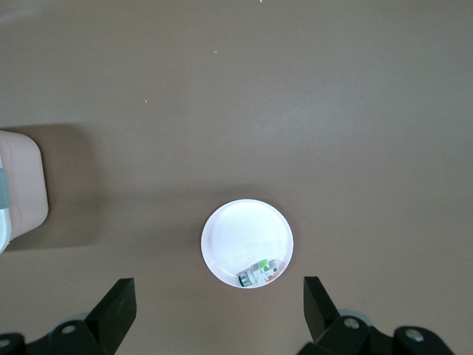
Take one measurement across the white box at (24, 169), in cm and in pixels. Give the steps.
Actual size ≈ 18.7 cm
Edges: (24, 135), (24, 233)
Apparent size = 233 − 135 = 98 px
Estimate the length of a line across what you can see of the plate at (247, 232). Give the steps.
Actual size ≈ 18.5 cm
Edges: (201, 243), (293, 243)
Apparent size = 293 − 201 = 92 px
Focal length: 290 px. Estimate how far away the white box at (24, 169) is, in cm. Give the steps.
Distance = focal length × actual size / apparent size = 290 × 18.7 / 98 = 55.3 cm
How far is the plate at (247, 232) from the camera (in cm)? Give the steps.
Distance = focal length × actual size / apparent size = 290 × 18.5 / 92 = 58.3 cm
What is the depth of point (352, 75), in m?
0.551
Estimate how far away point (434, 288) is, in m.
0.589
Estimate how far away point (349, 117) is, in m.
0.560
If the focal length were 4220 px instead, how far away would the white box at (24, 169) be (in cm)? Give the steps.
Distance = focal length × actual size / apparent size = 4220 × 18.7 / 98 = 805.2 cm
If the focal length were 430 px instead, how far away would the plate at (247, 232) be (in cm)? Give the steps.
Distance = focal length × actual size / apparent size = 430 × 18.5 / 92 = 86.5 cm
